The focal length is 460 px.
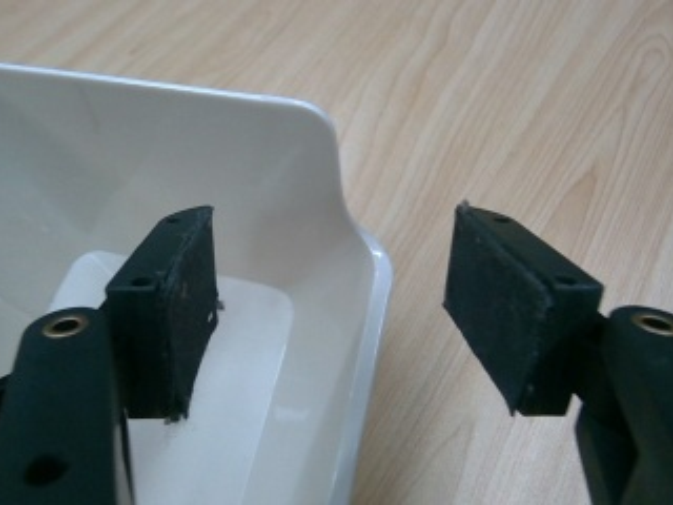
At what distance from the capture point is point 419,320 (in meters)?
0.203

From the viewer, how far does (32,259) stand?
19.4 centimetres

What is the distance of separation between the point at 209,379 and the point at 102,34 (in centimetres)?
28.0

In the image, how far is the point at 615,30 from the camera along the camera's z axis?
29.3 centimetres

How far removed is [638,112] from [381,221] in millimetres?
157

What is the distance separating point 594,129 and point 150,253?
9.93 inches

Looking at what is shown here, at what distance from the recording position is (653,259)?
214 millimetres

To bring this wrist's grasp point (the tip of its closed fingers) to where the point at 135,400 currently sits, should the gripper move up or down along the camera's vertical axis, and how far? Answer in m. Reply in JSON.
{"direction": "down", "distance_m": 0.020}

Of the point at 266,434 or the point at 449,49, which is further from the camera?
the point at 449,49

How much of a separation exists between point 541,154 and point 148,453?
23.6cm

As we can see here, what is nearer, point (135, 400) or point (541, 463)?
point (135, 400)

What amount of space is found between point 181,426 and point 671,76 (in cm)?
31.7

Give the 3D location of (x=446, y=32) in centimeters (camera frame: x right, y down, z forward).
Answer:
(7.1, -14.3, 30.1)

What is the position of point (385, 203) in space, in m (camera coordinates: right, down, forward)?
(0.025, -0.025, 0.235)

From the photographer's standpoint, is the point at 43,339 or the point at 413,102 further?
the point at 413,102

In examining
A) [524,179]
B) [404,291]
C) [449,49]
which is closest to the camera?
[404,291]

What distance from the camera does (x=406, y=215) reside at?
0.231 m

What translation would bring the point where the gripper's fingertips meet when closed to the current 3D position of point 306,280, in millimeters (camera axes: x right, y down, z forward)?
(-15, 6, 82)

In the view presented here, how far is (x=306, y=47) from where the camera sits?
30.2 centimetres

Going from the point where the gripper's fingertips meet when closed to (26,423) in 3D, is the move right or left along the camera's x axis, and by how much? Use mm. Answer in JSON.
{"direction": "left", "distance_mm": 39}

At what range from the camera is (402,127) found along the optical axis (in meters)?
0.261

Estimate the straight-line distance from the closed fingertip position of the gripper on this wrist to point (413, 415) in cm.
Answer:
9.6

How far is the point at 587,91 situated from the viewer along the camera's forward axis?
26.8 cm

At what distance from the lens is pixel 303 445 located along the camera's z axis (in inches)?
6.77

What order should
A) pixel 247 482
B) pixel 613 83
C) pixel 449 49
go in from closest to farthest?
1. pixel 247 482
2. pixel 613 83
3. pixel 449 49

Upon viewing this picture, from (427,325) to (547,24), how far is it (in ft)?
0.732

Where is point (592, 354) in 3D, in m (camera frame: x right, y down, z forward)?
(0.041, 0.017, 0.077)
